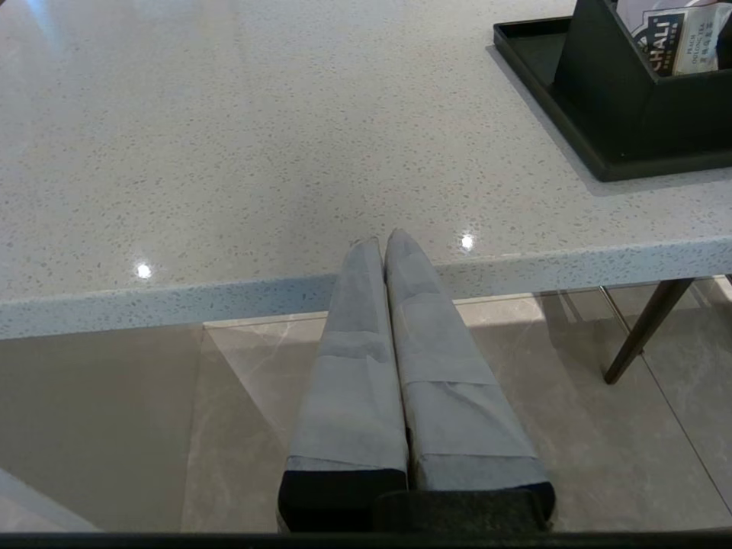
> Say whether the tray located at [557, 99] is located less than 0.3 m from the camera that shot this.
No.
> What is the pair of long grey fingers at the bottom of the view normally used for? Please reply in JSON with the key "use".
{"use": "gripping and picking up objects"}
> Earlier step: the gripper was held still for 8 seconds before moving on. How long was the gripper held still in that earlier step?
8 seconds
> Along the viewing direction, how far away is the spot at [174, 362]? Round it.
1.08 m.
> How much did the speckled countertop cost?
The photo can't tell me what the countertop cost.
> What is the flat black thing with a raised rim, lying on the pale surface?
It's a black tray.
